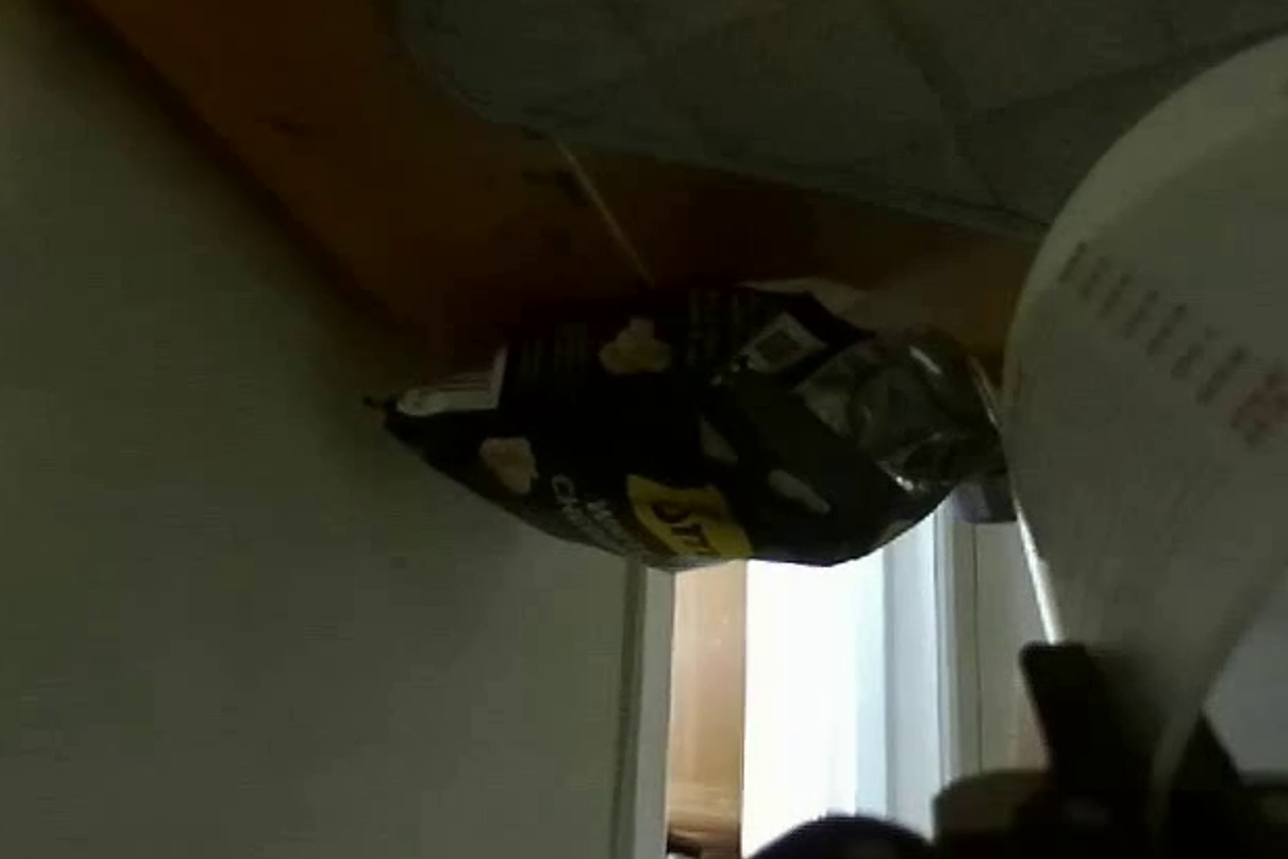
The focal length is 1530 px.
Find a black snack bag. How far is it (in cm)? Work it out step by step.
Position in the image: (705, 428)
Edges: (689, 291), (697, 564)
Apparent size = sqrt((697 - 689)**2 + (564 - 291)**2) = 273 px
True size ~ 7.9 cm
Distance from the camera = focal length * true size / apparent size = 1530 * 7.9 / 273 = 44.3 cm
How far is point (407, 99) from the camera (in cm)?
35.8
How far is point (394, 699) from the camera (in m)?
0.466
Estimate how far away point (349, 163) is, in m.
0.382
